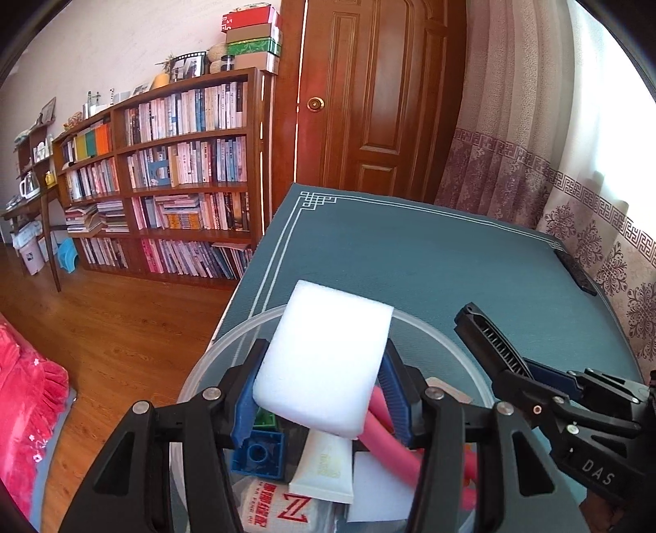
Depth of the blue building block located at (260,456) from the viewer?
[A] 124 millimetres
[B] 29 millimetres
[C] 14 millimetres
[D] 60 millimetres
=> A
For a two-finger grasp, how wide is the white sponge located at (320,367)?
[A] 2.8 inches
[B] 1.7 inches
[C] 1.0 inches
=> B
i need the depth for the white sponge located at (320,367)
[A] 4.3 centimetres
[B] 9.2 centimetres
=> B
